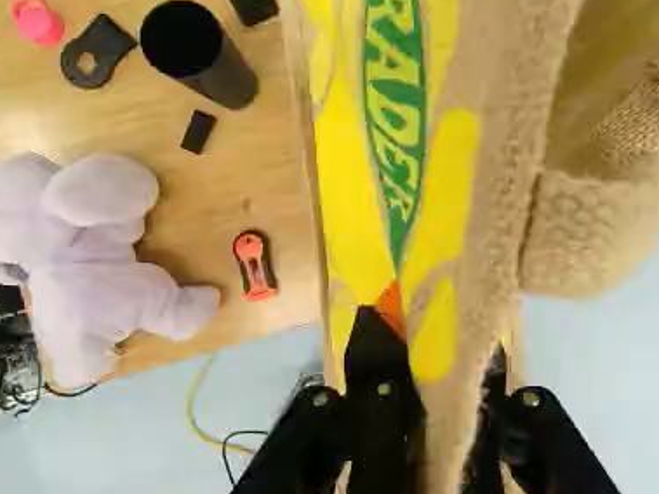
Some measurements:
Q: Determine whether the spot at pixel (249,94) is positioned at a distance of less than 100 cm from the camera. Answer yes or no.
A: Yes.
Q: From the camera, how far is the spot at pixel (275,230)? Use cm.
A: Somewhere near 63.9 cm.
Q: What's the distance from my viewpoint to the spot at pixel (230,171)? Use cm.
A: Estimated at 64.4 cm.
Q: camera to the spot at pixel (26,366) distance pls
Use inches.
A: 41.5 in from the camera.
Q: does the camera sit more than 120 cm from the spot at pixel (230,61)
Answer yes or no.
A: No.
